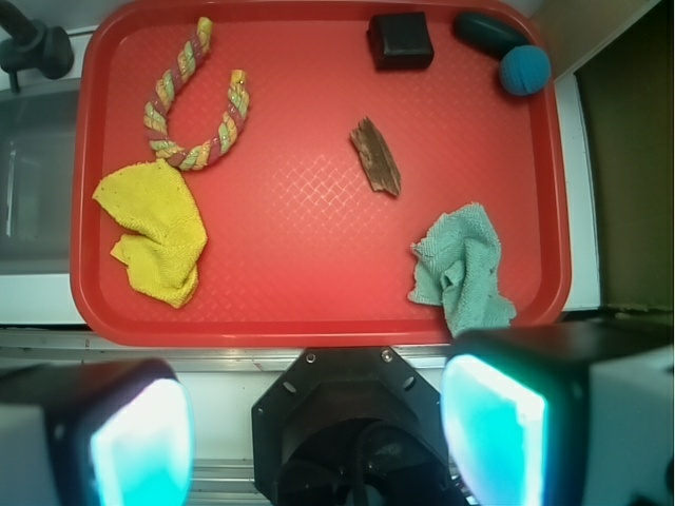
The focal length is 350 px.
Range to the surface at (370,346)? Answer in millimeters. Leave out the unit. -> 262
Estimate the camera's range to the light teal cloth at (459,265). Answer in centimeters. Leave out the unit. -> 27.7
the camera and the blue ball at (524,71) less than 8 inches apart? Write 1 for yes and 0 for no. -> 0
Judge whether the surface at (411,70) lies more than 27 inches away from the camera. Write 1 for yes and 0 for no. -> 0
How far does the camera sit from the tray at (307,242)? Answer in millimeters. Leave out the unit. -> 284
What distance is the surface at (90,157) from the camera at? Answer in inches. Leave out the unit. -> 10.8
